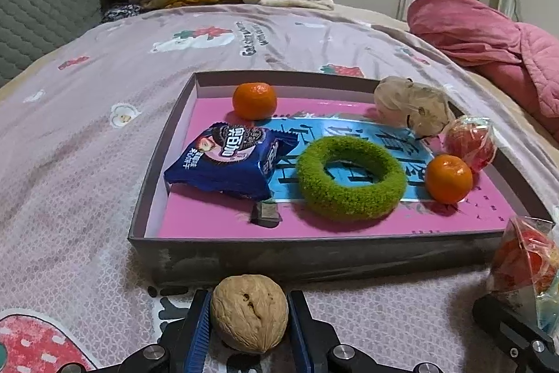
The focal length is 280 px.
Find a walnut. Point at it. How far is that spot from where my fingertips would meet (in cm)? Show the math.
Where the fingertips would meet: pixel (251, 299), depth: about 13.1 cm
Walnut: pixel (249, 312), depth: about 9.9 cm
Ahead = object depth - fingertip depth = 9.9 - 13.1 = -3.2 cm
Right of the fingertips: about -0.1 cm
Down from the fingertips: about -0.3 cm
Total distance = sqrt(ahead^2 + right^2 + down^2) = sqrt((-3.2)^2 + (-0.1)^2 + (-0.3)^2) = 3.2 cm
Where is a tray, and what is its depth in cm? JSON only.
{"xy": [303, 257], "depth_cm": 12.3}
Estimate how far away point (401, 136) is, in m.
0.24
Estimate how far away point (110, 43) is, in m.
0.45
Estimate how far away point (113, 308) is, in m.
0.13
